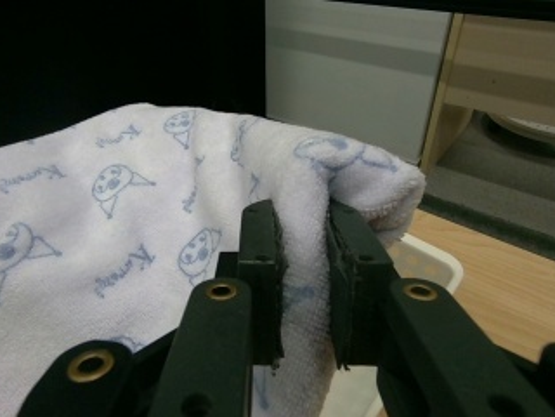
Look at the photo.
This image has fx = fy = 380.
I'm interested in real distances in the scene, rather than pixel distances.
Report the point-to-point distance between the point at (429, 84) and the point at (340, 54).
32 centimetres

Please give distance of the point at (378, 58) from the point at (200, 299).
137 centimetres

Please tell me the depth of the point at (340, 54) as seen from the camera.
134 centimetres

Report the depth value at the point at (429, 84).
125 centimetres

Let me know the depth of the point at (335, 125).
153 centimetres

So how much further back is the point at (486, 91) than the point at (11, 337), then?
108 centimetres

